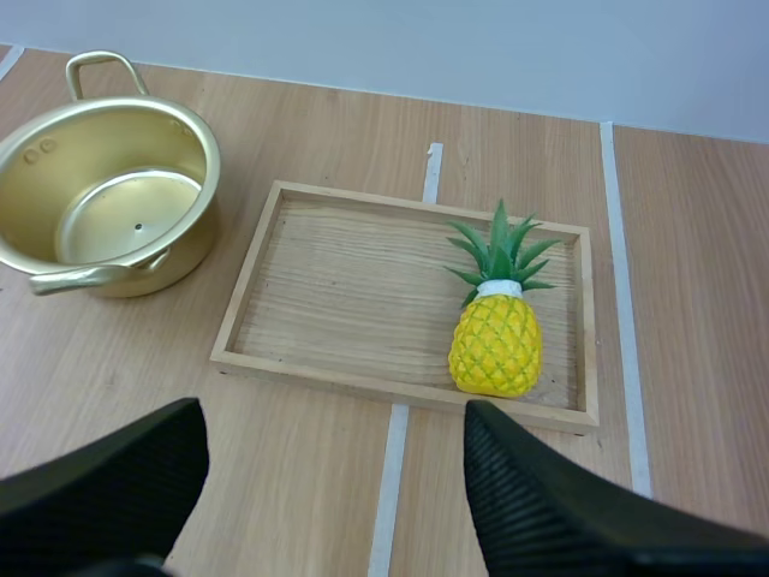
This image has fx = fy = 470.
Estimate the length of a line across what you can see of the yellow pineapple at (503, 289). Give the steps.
Physical size ≈ 12.8 cm
Edges: (502, 396), (504, 207)
Size in pixels = √((504 - 502)² + (396 - 207)²) = 189 px
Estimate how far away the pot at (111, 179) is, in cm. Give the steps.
Physical size ≈ 19.0 cm
Edges: (109, 52), (109, 296)
Size in pixels = 296 - 52 = 244 px
Distance from the camera = focal length × physical size / size in pixels = 470 × 19.0 / 244 = 36.6 cm
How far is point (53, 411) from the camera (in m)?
0.317
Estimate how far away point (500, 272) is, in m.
0.303
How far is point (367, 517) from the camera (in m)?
0.292
